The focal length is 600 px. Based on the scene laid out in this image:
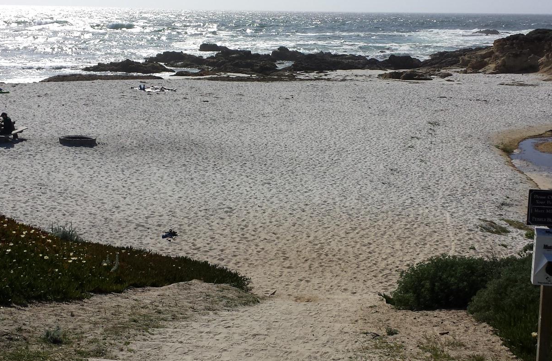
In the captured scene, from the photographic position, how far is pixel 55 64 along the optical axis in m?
53.4

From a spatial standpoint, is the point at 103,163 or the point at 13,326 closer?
the point at 13,326

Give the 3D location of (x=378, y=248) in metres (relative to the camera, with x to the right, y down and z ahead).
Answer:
(2.00, 1.33, 11.83)

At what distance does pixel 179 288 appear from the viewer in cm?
861

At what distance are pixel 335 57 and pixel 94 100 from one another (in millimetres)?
35362

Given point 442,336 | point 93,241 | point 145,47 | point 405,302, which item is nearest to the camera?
point 442,336

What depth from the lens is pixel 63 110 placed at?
2556 centimetres

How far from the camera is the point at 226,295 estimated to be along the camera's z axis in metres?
8.64

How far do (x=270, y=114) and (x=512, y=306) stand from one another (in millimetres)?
20616

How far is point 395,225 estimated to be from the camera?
516 inches

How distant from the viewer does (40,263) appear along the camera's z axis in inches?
322

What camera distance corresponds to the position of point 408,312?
775cm

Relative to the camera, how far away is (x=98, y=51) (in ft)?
222

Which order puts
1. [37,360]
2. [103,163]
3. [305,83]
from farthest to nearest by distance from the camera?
[305,83] → [103,163] → [37,360]

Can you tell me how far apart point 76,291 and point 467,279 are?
504 cm

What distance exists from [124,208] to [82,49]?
61.6m

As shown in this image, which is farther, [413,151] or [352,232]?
[413,151]

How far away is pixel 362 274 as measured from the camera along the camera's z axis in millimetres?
10552

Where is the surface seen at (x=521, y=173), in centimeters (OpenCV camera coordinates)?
(736, -21, 1813)

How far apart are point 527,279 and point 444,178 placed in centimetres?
1032

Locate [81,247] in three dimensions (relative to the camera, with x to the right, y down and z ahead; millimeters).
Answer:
(-3072, 1054, 9493)

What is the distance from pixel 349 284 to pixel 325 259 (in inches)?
50.1

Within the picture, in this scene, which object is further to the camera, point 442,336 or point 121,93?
point 121,93
